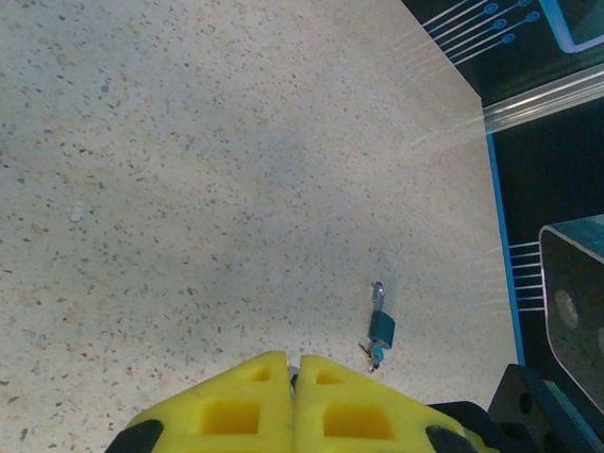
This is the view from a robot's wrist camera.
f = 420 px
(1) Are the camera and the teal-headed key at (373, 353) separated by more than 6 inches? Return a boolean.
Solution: true
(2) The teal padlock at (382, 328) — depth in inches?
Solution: 13.9 inches
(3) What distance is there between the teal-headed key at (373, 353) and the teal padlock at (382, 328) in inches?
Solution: 0.9 inches
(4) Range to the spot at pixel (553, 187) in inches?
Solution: 28.4 inches
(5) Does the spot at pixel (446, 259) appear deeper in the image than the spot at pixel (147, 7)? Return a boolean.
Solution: true
